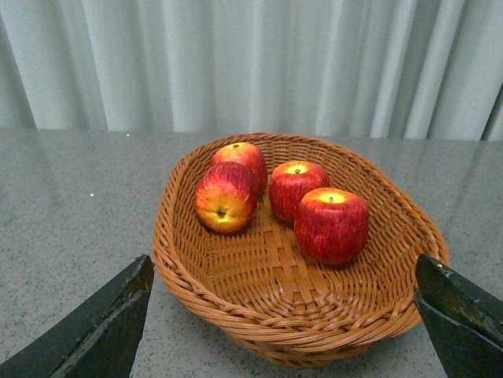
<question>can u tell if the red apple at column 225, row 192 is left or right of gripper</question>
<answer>Left.</answer>
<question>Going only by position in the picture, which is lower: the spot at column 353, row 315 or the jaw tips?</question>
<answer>The spot at column 353, row 315.</answer>
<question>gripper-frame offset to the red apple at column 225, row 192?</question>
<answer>Left by 1.3 in / down by 3.4 in / forward by 7.6 in.</answer>
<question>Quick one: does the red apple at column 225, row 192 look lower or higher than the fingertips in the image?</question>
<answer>Higher.</answer>
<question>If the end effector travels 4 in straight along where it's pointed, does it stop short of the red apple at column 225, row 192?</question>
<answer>Yes.</answer>
